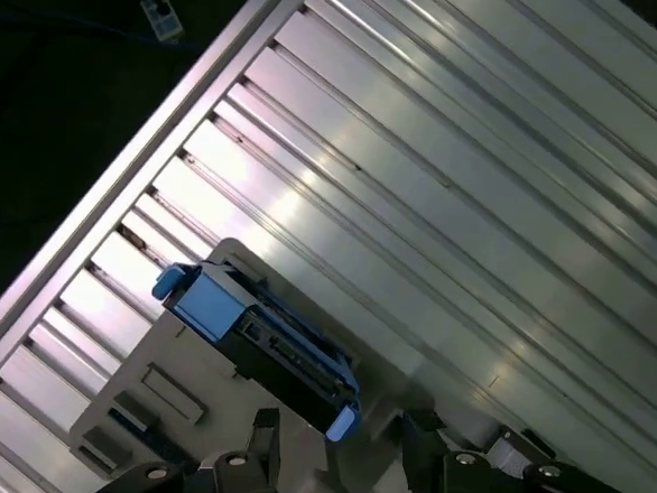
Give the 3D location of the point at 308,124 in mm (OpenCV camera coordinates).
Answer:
(-17, -102, 374)

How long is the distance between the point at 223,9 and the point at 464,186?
1.104m

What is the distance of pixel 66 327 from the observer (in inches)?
13.93

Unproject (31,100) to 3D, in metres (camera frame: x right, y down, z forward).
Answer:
(-0.811, -0.401, 1.188)

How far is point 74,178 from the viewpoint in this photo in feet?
3.891

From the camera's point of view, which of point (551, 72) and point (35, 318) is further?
point (551, 72)

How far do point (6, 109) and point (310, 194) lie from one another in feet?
4.049

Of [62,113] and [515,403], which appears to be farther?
[62,113]

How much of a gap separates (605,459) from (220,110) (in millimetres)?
431

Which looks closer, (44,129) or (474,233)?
(474,233)

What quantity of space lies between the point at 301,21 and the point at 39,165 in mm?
1112

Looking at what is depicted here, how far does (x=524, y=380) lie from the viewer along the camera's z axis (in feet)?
1.206

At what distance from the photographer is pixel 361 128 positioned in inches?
14.78

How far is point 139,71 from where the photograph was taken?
1.202m

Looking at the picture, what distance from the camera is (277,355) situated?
0.681 ft

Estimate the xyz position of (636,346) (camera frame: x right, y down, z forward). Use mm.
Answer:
(257, 84, 373)

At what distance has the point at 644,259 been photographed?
1.240 ft

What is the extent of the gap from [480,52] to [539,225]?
0.511ft

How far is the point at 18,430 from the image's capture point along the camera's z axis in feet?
1.139

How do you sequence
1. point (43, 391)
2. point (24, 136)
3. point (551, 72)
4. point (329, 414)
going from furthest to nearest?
point (24, 136) > point (551, 72) > point (43, 391) > point (329, 414)

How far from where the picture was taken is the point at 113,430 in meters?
0.341

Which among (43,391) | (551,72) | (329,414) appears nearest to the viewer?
(329,414)

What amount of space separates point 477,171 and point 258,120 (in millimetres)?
188
